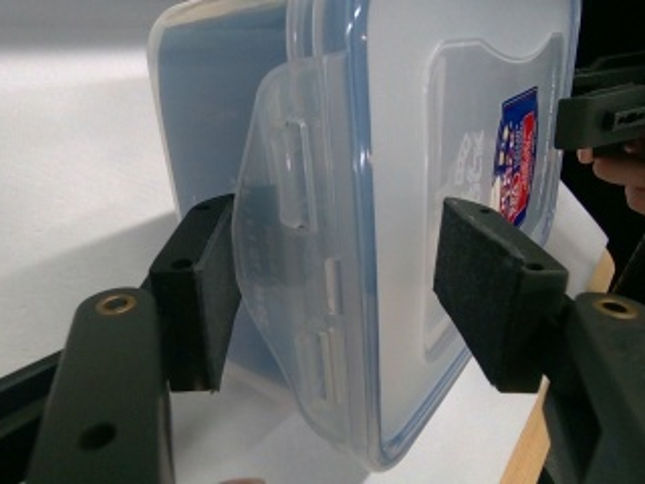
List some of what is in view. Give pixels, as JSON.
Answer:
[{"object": "container", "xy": [388, 152]}]

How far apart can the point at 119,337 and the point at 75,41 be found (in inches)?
6.81

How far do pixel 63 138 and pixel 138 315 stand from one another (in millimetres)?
121

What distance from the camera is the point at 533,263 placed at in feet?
0.254

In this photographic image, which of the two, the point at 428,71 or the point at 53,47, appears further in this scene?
the point at 53,47

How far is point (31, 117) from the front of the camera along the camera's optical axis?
6.14 inches

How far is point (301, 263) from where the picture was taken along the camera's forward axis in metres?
0.101

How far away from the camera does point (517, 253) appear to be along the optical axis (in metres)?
0.081

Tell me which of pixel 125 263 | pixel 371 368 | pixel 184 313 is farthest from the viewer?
pixel 125 263

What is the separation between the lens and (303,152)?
0.304ft

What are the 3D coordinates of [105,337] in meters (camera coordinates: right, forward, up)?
(-0.033, 0.065, -0.015)

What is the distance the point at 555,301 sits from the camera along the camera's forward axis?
7.7 centimetres

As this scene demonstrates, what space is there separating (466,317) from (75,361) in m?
0.075

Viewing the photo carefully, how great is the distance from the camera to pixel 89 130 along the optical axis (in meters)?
0.167

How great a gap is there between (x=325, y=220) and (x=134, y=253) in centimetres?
8.9

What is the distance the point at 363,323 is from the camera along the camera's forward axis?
101mm

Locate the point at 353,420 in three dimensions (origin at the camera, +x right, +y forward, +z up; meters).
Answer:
(0.008, 0.116, -0.047)

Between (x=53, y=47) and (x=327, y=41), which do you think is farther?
(x=53, y=47)
